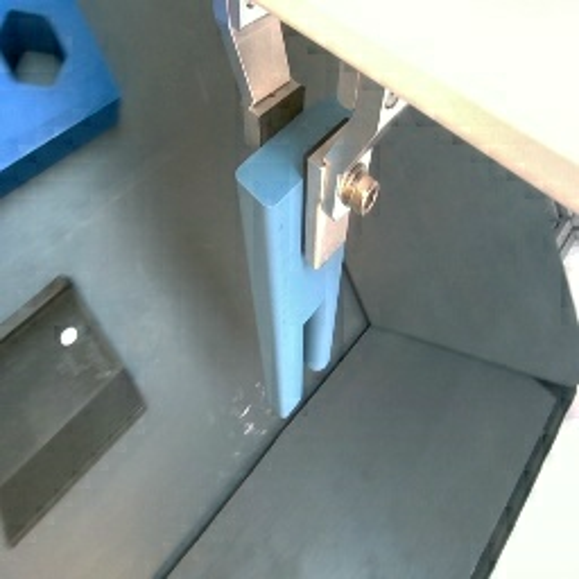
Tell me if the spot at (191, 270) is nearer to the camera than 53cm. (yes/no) Yes.
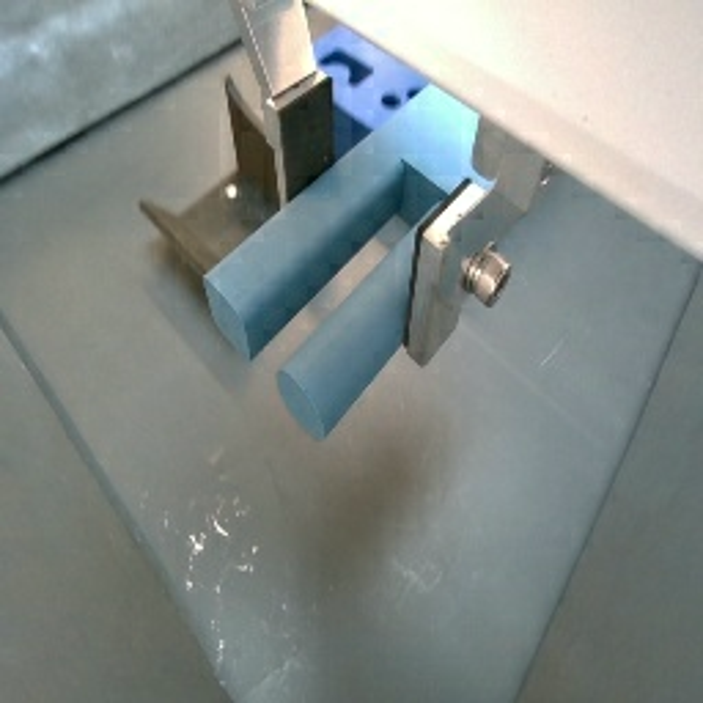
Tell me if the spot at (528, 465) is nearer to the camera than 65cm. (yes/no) Yes.
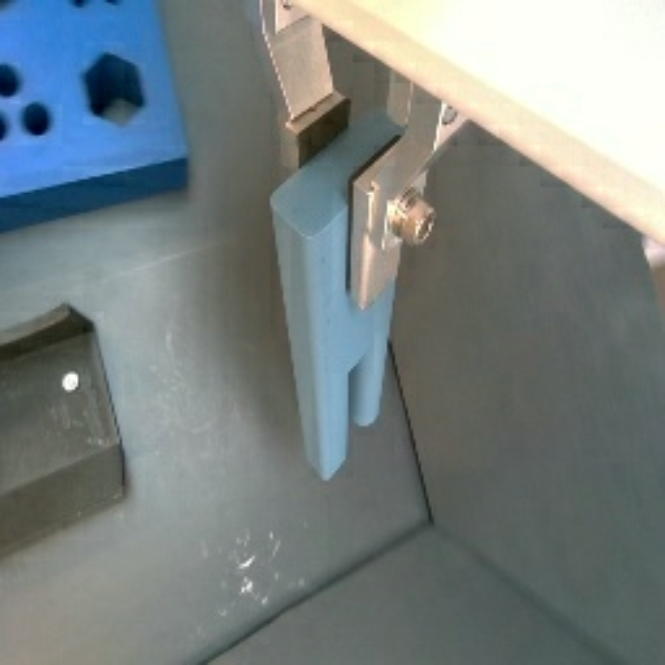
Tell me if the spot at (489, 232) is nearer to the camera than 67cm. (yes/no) Yes.
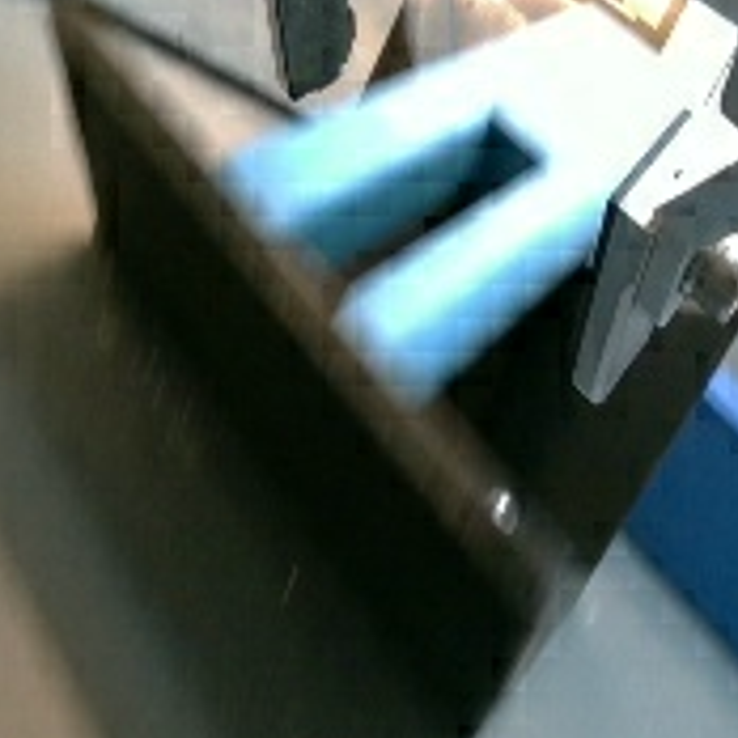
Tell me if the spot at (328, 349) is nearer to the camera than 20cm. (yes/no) Yes.
